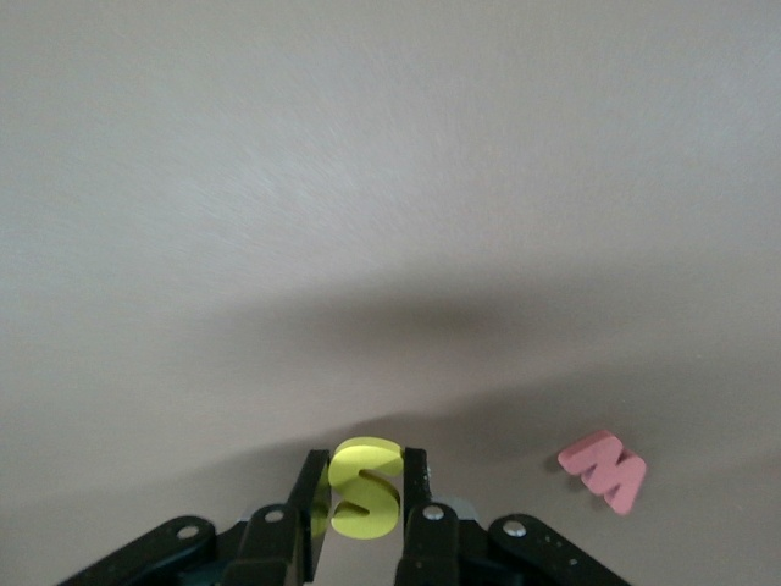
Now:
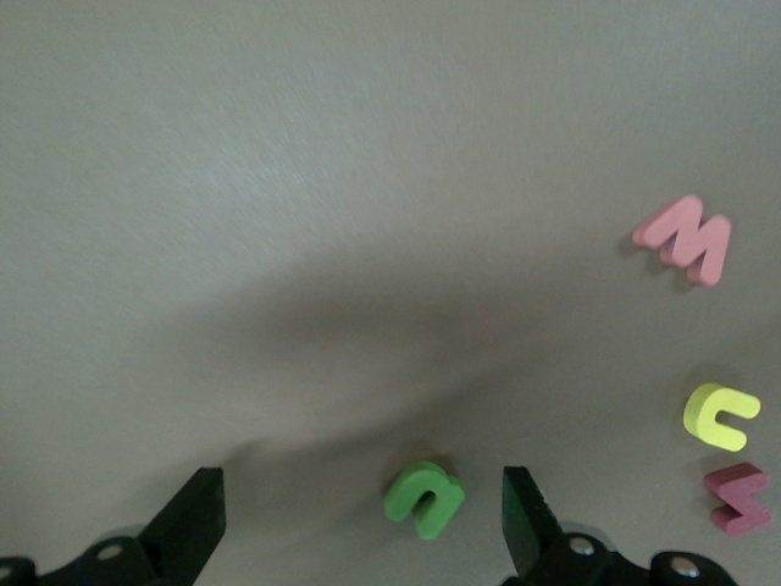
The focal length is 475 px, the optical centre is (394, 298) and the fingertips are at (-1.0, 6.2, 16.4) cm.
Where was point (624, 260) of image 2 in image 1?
[548, 475]
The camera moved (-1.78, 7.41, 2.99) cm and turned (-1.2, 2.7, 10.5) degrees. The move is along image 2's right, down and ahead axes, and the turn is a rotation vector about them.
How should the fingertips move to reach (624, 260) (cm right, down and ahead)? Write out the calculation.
Match in image 1: (548, 475)
Lens distortion: small
With the camera's turn undone = (548, 475) rotated by (1.2, -2.7, -10.5) degrees = (551, 433)
Shift in y = 433 - 260 = 173 px
Pixels from centre = 433 - 298 = 135 px
Depth = (focal length * move down - pixels from centre * move ahead) / shift = (475 * 7.41 - 135 * 2.99) / 173 = (3519.75 - 403.65) / 173 = 3116.1 / 173 = 18.0 cm
Right of the camera = (x - centre x) * depth / focal length = (624 - 394) * 18.0 / 475 = 8.7 cm
Down from the camera = (y - centre y) * depth / focal length = (260 - 298) * 18.0 / 475 = -1.4 cm
Offset = (right, down, depth) - fingertips = (8.7, -1.4, 18.0) - (-1.0, 6.2, 16.4) = (9.7, -7.6, 1.6) cm
Between the fingers? no
